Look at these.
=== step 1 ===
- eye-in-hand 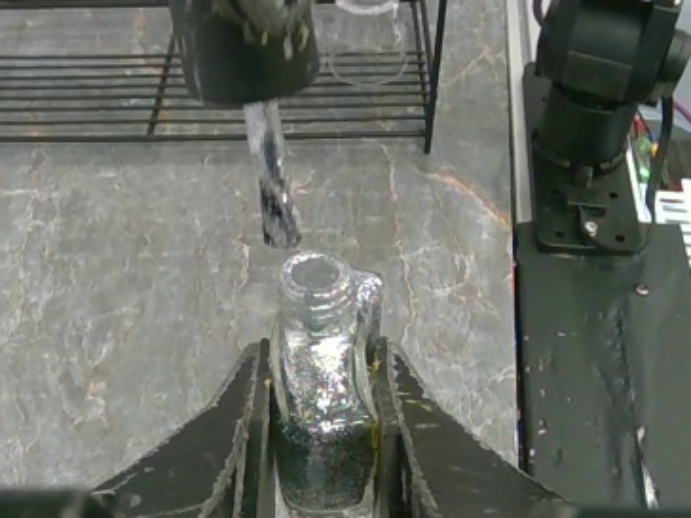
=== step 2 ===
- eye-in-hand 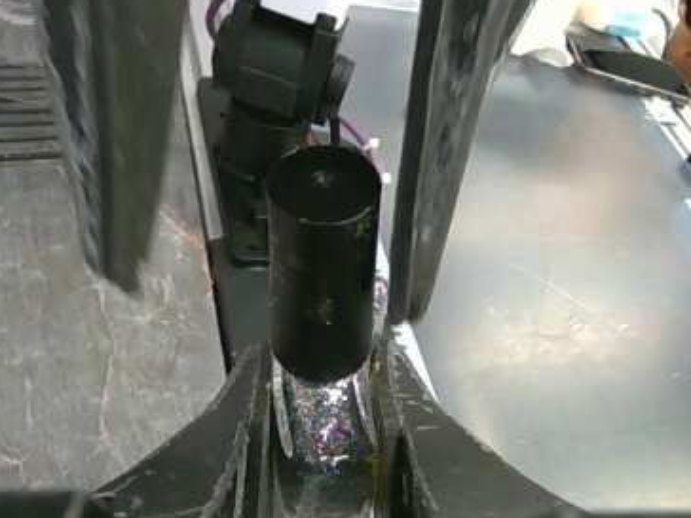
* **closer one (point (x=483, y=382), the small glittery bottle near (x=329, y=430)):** The small glittery bottle near (x=329, y=430)
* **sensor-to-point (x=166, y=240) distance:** 50.7 cm
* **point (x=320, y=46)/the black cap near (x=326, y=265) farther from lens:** Point (x=320, y=46)
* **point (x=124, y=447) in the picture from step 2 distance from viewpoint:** 40.4 cm
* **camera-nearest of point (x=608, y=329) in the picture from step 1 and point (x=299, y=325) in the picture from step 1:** Point (x=299, y=325) in the picture from step 1
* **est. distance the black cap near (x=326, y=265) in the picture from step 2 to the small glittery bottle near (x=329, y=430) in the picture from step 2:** 2.9 cm
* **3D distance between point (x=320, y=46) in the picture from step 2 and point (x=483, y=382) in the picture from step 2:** 24.3 cm
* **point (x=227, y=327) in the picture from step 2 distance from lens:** 47.3 cm
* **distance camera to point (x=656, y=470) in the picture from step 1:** 40.5 cm
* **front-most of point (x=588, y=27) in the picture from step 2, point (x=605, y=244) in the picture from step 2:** Point (x=605, y=244) in the picture from step 2
